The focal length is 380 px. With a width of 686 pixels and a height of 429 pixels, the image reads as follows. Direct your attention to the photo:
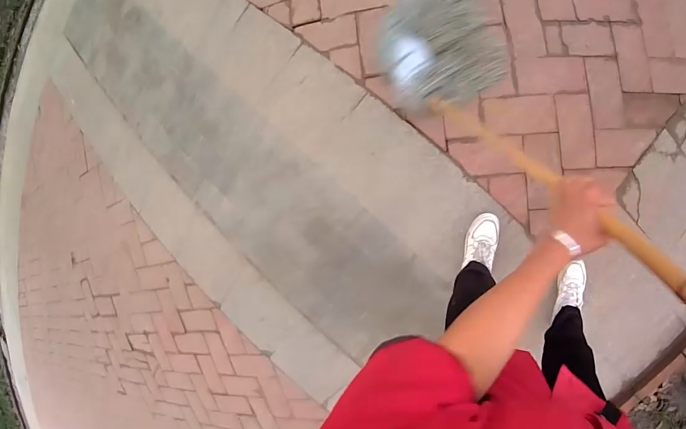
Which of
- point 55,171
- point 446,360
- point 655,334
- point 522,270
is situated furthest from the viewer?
point 55,171

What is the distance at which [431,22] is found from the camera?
990 millimetres

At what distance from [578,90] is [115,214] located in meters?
1.966

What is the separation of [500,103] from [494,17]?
0.272 m

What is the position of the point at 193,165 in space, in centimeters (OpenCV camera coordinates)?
(-60.5, -20.0, 145.8)

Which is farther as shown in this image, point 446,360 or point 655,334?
point 655,334

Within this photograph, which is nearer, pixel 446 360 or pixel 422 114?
pixel 446 360

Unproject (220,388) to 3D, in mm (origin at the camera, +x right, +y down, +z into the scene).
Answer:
(-587, 811, 1605)

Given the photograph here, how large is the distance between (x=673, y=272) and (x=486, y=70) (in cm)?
87.9

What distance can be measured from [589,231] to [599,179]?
75.7 cm

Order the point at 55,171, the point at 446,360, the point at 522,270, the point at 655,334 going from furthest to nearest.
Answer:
the point at 55,171 > the point at 655,334 > the point at 522,270 > the point at 446,360

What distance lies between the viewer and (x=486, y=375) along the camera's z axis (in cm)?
36.2

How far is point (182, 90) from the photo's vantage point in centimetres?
142.4

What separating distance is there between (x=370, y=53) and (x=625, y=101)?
818 millimetres

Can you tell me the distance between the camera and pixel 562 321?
3.223ft

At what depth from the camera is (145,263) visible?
5.285 feet

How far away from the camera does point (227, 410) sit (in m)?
1.625

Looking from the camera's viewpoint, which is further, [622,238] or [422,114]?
[422,114]

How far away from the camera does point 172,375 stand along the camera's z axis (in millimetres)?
1701

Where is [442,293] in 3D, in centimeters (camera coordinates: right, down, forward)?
(32.5, 25.8, 120.6)

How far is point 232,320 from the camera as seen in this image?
1.506m

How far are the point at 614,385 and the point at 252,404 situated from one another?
151.6 cm

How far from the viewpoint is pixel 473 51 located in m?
0.997
